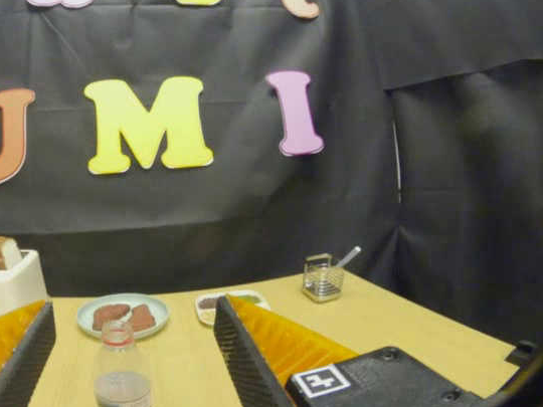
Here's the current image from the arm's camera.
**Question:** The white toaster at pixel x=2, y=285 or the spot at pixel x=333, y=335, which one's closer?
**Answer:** The white toaster at pixel x=2, y=285

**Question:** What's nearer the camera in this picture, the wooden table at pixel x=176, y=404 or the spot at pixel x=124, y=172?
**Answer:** The wooden table at pixel x=176, y=404

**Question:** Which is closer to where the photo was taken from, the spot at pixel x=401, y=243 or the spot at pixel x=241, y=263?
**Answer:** The spot at pixel x=241, y=263

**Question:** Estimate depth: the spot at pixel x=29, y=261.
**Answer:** Around 538 millimetres

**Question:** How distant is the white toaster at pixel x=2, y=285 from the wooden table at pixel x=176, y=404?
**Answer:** Around 384 millimetres

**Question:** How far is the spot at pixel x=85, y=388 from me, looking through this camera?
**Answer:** Around 367 millimetres

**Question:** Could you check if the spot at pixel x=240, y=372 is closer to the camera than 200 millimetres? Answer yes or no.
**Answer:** Yes

